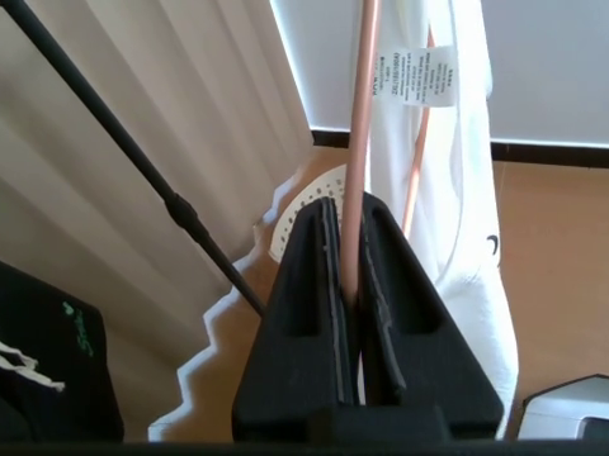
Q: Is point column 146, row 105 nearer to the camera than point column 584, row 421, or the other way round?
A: Point column 584, row 421
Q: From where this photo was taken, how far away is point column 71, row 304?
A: 65.1 cm
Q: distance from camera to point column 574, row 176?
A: 139.5 cm
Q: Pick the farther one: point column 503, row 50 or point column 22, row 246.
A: Point column 503, row 50
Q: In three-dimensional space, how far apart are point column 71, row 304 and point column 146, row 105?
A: 56.1 cm
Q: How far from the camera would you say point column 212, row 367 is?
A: 136.5 cm
